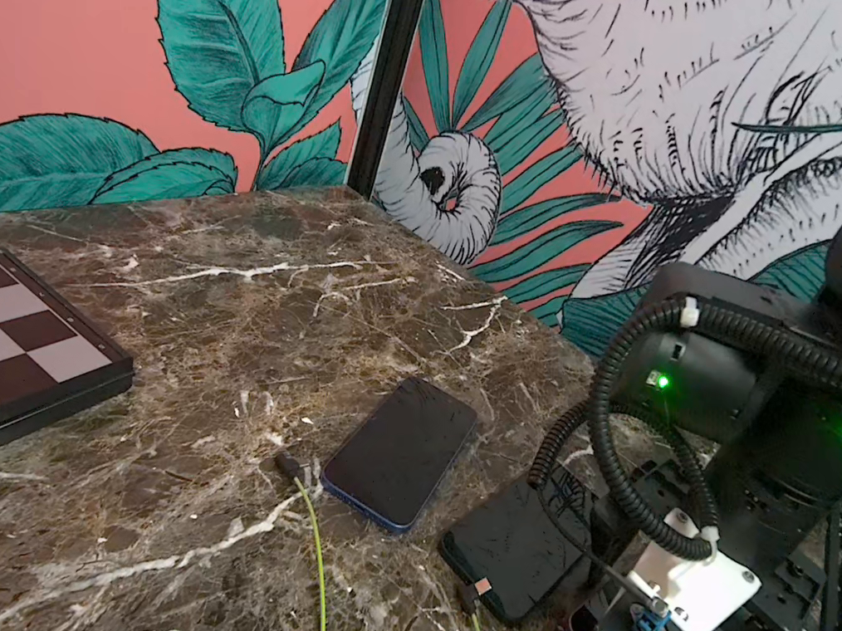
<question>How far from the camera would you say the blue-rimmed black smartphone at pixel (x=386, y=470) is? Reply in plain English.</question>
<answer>It's 15.6 inches away.</answer>
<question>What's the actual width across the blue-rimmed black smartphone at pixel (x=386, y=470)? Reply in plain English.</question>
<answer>Somewhere near 2.8 inches.</answer>
